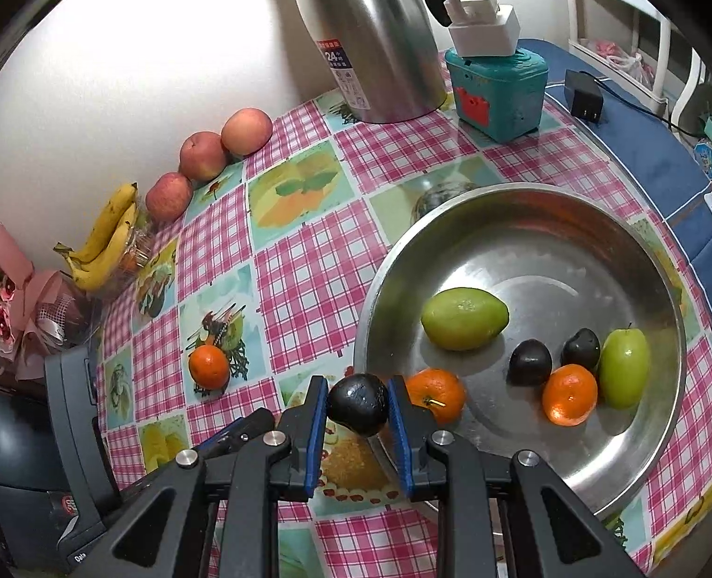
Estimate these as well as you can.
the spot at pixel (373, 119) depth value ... 0.289 m
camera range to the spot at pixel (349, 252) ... 0.236 m
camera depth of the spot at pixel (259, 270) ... 0.266 m
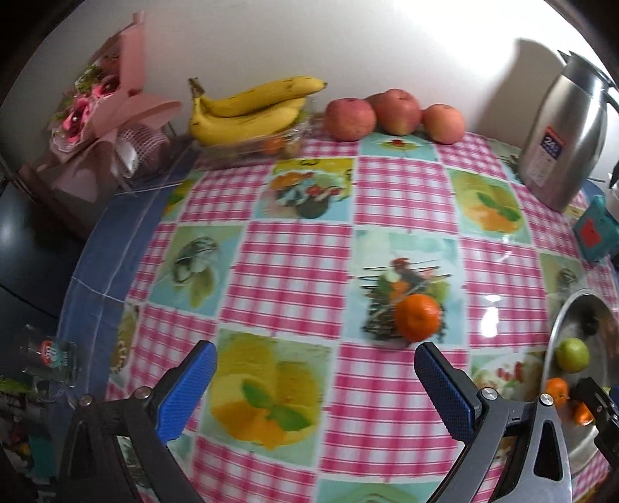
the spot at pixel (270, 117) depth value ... 0.273 m
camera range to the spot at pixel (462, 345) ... 0.180 m
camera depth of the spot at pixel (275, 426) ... 0.175 m
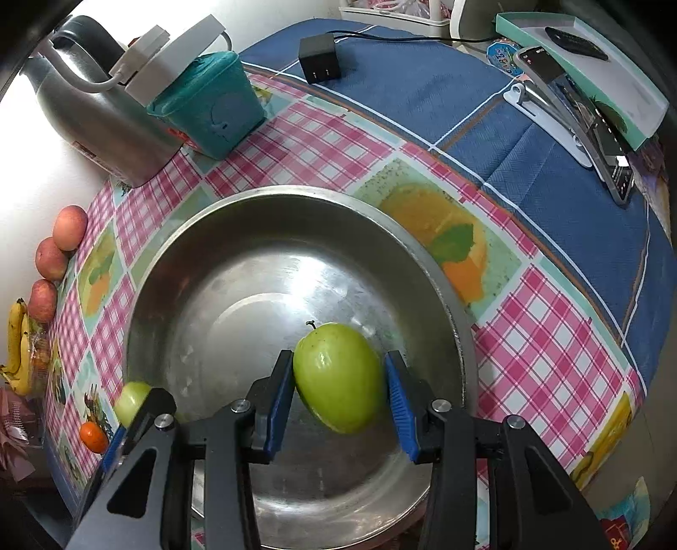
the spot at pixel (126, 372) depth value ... 0.142 m
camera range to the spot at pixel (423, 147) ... 0.165 m
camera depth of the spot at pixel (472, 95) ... 0.169 m
